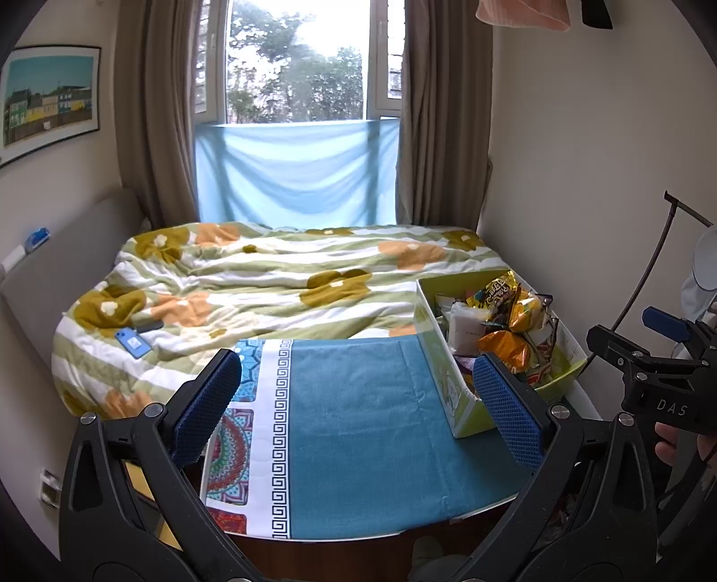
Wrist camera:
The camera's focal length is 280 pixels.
How long would a straight line from the surface at column 327, row 76 to the surface at column 341, row 197 be? In meters, please. Roughly is fine.
0.7 m
Give the 3D distance separating the surface at column 388, row 404 and the surface at column 316, row 151. In meters, please. Roughly is fine.
1.4 m
Is the surface at column 517, row 89 nearer than 0.6 m to the camera or not? Reply YES or NO.
NO
Between the surface at column 388, row 404 and the surface at column 155, row 350, what's closest to the camera?
the surface at column 388, row 404
camera to the surface at column 316, row 151 distance pls
In meters, please. Roughly is fine.
1.4 m
The surface at column 377, row 221 — depth? In meters, please. Roughly is fine.
1.7 m
i need the depth for the surface at column 327, row 76
In meters, please. Roughly is fine.
1.3 m
